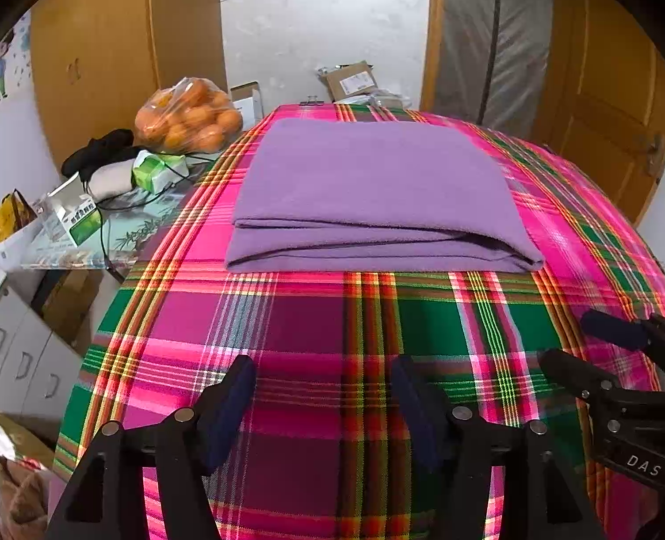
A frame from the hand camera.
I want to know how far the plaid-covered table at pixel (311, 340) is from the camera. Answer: Approximately 133 mm
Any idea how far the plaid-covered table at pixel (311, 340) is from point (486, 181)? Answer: Approximately 181 mm
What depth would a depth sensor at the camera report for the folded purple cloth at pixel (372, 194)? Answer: Approximately 167 mm
